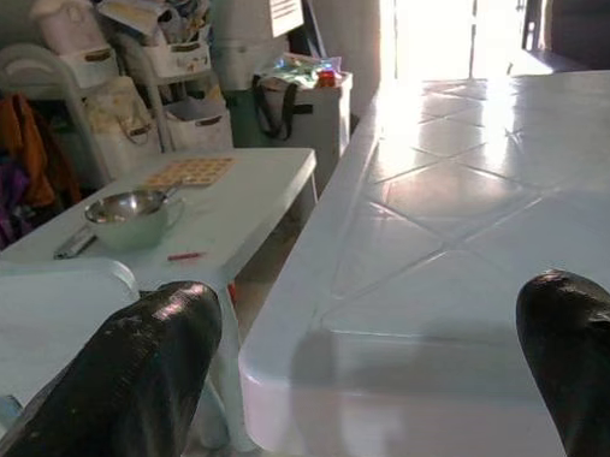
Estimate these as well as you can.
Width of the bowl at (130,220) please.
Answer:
Looks like 13.6 cm.
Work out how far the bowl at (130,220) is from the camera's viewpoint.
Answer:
Somewhere near 83.2 cm.
